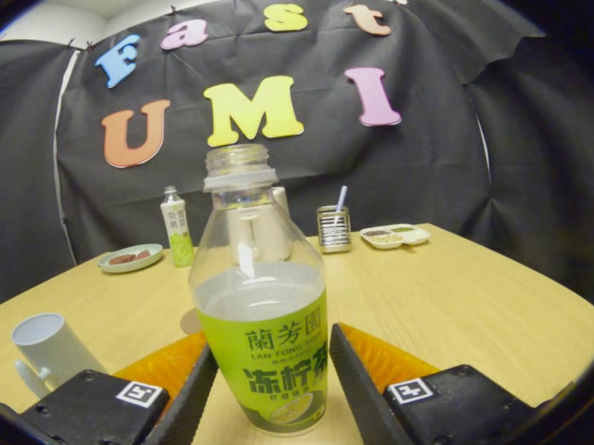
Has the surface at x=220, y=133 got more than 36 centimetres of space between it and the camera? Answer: yes
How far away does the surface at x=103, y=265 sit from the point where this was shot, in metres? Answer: Estimated at 0.512 metres.
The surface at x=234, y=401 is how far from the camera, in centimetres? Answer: The depth is 15.3 centimetres.
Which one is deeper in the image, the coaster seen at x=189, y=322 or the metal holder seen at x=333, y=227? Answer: Probably the metal holder.
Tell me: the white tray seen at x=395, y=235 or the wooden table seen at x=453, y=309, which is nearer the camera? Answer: The wooden table, by the look of it.
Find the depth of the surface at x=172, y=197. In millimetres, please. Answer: Around 536 millimetres.
